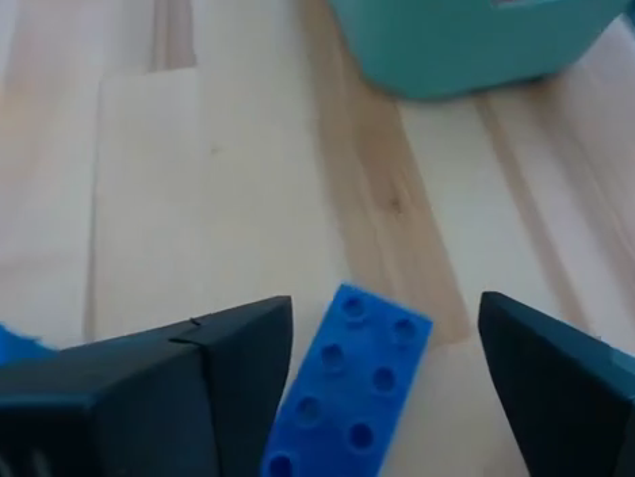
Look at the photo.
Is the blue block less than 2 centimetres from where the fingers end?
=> No
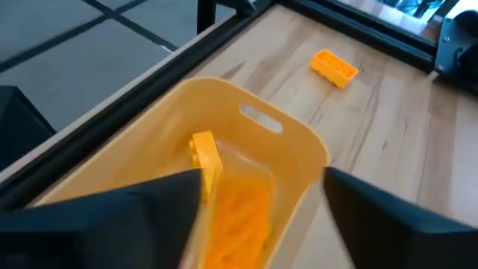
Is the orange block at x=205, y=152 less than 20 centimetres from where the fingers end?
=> Yes
